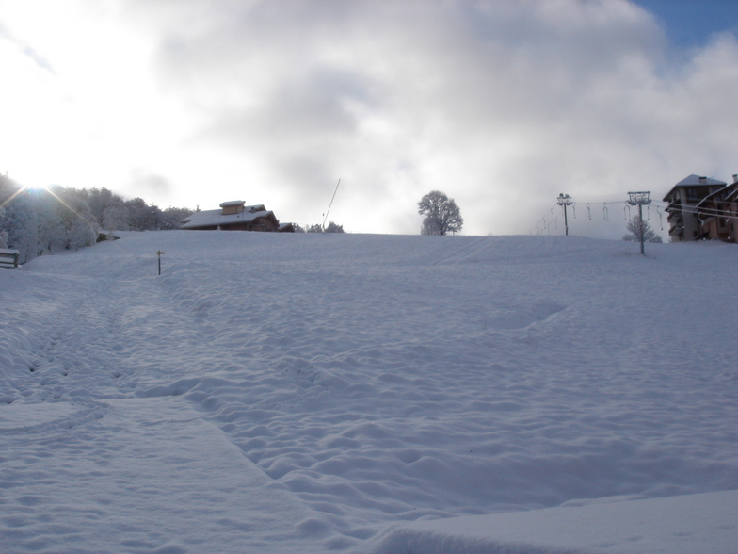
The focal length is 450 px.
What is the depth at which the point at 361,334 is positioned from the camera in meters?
14.1

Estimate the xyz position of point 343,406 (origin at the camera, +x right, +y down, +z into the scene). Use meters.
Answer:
(-0.52, 2.58, 8.94)

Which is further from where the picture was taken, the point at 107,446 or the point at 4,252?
the point at 4,252

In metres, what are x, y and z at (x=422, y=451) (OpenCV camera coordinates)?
(0.82, 2.68, 6.88)

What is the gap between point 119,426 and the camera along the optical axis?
735 cm

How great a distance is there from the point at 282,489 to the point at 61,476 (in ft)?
8.88

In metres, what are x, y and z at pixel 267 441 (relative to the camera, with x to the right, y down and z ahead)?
(-1.61, 2.61, 7.11)

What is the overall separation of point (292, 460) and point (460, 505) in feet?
7.84

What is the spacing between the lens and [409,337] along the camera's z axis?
46.1 feet

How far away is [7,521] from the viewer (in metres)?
4.30

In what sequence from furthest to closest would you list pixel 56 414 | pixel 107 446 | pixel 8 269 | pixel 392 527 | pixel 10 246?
1. pixel 10 246
2. pixel 8 269
3. pixel 56 414
4. pixel 107 446
5. pixel 392 527

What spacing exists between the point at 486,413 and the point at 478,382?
6.51 ft

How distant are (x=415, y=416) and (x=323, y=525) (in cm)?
415

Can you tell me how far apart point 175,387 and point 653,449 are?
30.0ft

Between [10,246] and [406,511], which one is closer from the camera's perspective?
[406,511]

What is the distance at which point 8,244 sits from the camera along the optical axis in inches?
1619

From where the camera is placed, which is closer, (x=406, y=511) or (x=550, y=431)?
(x=406, y=511)

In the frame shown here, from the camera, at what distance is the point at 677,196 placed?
77.0 m

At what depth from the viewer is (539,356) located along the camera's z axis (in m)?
13.2

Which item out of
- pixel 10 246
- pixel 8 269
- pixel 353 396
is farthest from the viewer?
pixel 10 246

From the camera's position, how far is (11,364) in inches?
408

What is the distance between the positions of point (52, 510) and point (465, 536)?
4.15 metres

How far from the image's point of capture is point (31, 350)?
1169cm
